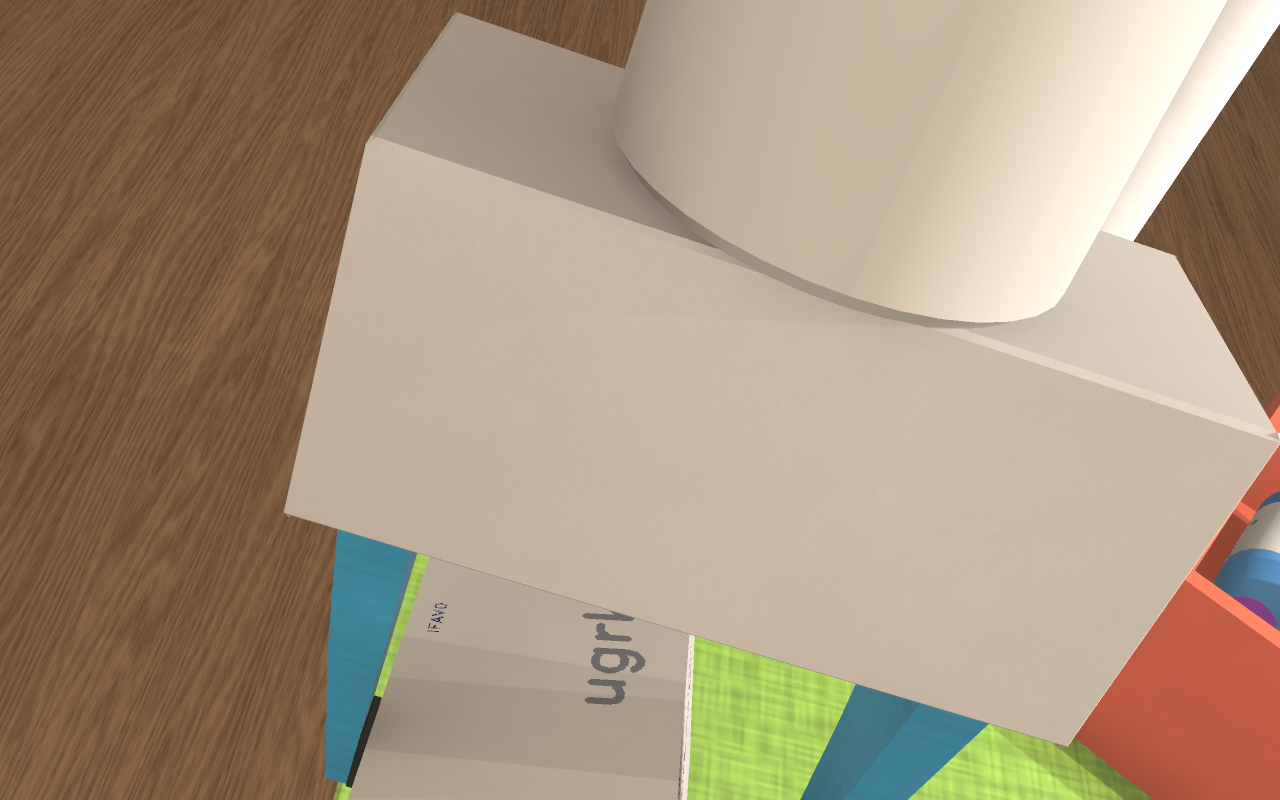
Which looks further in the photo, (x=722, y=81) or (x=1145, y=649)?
(x=1145, y=649)

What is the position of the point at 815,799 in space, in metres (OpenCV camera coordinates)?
(0.034, 0.077, 0.264)

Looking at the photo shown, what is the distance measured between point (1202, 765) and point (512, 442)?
557 millimetres

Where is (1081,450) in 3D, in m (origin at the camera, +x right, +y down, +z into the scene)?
(0.059, 0.007, 0.184)

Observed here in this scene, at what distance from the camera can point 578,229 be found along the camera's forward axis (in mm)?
173

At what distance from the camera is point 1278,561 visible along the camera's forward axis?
29.13 inches

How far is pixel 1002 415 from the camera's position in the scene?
18.2cm

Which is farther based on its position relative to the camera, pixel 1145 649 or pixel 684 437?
pixel 1145 649

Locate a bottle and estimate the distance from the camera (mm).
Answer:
[1256,564], 741 mm

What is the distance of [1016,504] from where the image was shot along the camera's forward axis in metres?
0.189

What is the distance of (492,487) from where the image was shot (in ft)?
0.639

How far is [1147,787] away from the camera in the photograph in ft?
2.191

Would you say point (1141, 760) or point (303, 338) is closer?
point (1141, 760)

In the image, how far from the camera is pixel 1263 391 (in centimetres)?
262.4

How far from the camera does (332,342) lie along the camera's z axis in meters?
0.184

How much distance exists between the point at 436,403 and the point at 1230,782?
56.9 centimetres

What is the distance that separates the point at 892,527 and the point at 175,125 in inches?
90.44

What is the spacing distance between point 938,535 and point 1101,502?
0.074ft
